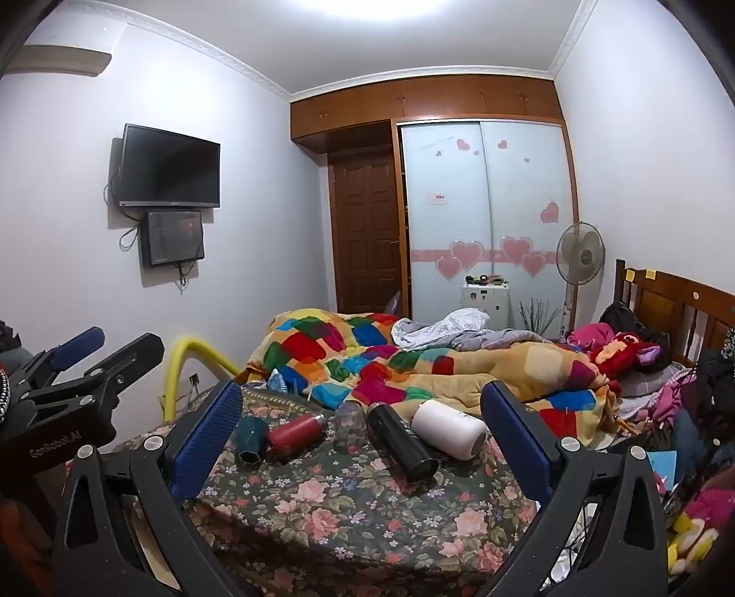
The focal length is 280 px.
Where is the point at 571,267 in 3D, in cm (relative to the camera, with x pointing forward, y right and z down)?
(148.6, 141.2, -24.2)

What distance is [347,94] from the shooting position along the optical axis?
217.5 centimetres

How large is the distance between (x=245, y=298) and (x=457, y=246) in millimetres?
1734

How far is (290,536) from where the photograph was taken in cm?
32.2

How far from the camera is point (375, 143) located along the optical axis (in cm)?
274.2

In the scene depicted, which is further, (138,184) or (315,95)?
(315,95)

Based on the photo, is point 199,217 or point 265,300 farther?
point 265,300

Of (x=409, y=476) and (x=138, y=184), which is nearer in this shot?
(x=409, y=476)

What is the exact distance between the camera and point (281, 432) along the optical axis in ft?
1.68

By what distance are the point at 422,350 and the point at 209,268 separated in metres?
1.38

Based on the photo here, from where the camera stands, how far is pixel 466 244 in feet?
7.23

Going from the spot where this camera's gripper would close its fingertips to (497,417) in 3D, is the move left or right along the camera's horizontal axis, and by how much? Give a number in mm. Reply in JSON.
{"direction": "right", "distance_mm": 54}

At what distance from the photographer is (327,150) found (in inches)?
116.16

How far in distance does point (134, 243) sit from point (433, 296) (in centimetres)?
222.8

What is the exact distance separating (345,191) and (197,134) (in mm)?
1920

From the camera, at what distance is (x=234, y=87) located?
1.58 meters

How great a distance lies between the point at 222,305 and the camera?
1762 millimetres

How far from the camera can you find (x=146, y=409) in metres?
1.13

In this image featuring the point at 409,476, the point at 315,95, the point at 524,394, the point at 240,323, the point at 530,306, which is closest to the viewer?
the point at 409,476

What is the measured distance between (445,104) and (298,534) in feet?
9.08

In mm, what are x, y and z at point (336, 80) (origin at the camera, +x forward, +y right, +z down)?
(2087, -209, -2139)

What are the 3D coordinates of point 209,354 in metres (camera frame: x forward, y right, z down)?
(1.556, -0.915, 0.309)

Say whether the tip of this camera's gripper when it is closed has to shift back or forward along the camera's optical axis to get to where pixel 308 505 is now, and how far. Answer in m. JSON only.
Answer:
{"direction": "forward", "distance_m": 0.258}

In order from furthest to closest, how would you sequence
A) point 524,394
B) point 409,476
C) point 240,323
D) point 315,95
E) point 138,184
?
point 315,95 > point 240,323 > point 138,184 > point 524,394 > point 409,476

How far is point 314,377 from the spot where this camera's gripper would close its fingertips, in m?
0.88

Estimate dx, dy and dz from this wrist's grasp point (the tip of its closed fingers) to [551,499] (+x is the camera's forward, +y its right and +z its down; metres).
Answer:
(-0.083, 0.048, 0.013)

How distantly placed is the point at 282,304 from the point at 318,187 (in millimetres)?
1507
